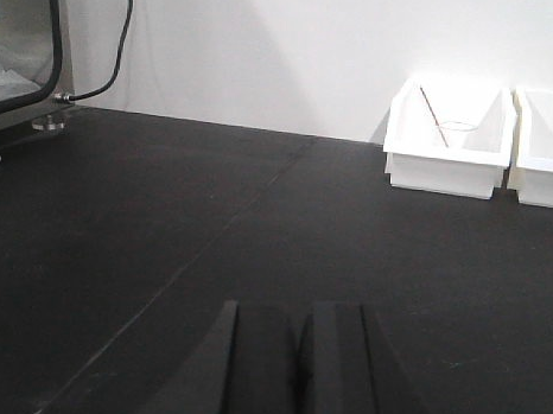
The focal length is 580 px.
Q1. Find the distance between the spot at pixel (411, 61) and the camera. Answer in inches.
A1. The spot at pixel (411, 61) sits about 35.7 in away.

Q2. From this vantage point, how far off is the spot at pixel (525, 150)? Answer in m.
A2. Roughly 0.702 m.

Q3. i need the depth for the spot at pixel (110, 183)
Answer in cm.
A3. Approximately 74.9 cm.

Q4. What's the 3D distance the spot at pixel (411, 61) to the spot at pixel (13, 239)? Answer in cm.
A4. Estimated: 62.1 cm.

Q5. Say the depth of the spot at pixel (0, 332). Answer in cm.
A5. That's 45.4 cm.

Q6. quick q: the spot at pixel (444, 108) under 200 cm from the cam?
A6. Yep.

